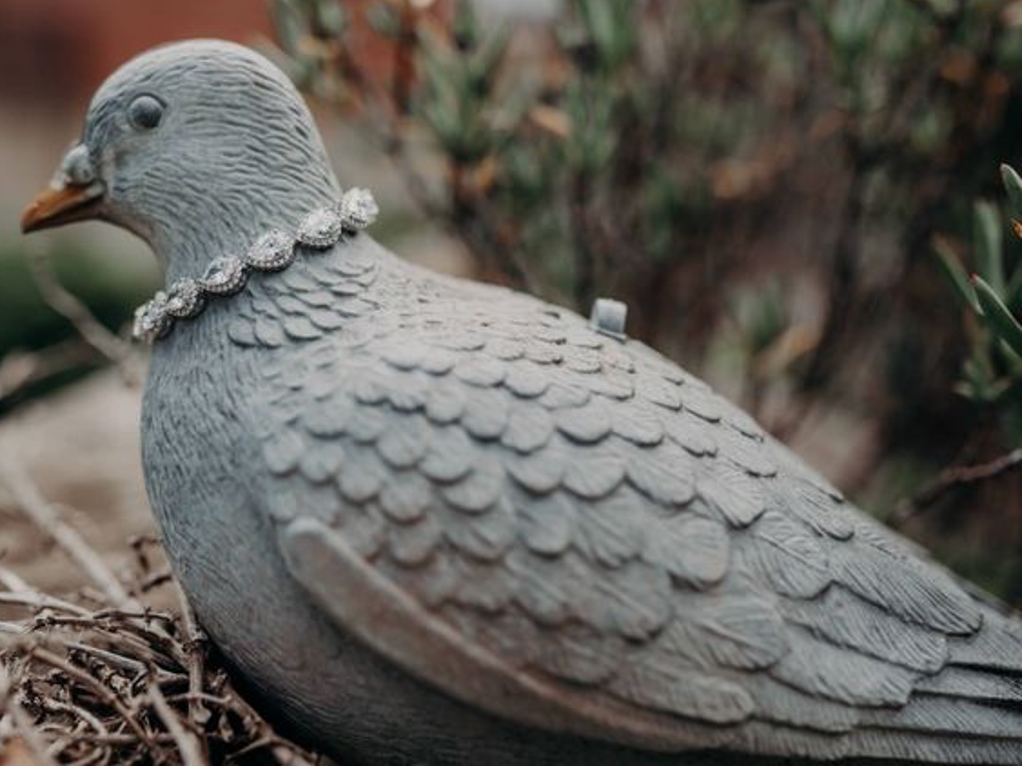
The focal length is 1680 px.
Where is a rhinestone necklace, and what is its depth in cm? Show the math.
Location: (253, 260)
Endpoints: (133, 329), (374, 200)
Size in the image = √((374 − 133)² + (329 − 200)²) = 273 px
Physical size ≈ 5.8 cm
Distance = focal length × physical size / size in the image = 1680 × 5.8 / 273 = 35.7 cm
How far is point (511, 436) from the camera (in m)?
0.329
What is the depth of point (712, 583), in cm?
32.6
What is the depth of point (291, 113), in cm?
36.4
